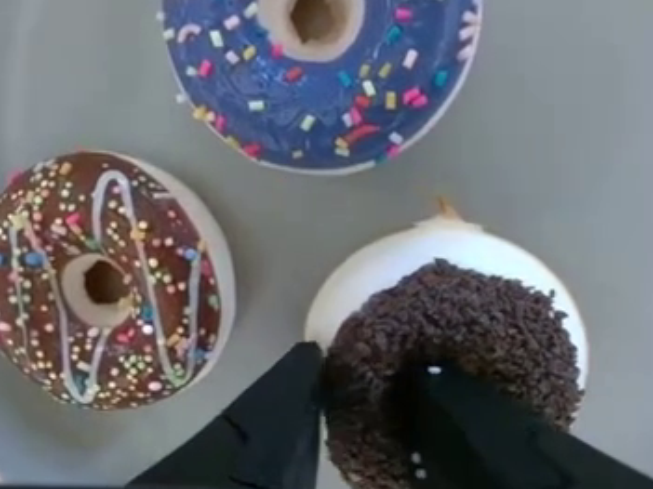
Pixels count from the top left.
In an upside-down mirrored copy of this picture, flipped only top to bottom, which half holds the chocolate-brown sprinkled donut at x=103, y=279: right or left?
1: right 2: left
2: left
After rotating the photo 90 degrees counterclockwise, is the chocolate-brown sprinkled donut at x=103, y=279 higher or lower than the blue-frosted sprinkled donut at x=320, y=38?
1: lower 2: higher
1: lower
If this image loads line by line from the top down, which of the blue-frosted sprinkled donut at x=320, y=38 or the chocolate-brown sprinkled donut at x=103, y=279 appears on screen first?
1: the chocolate-brown sprinkled donut 2: the blue-frosted sprinkled donut
2: the blue-frosted sprinkled donut
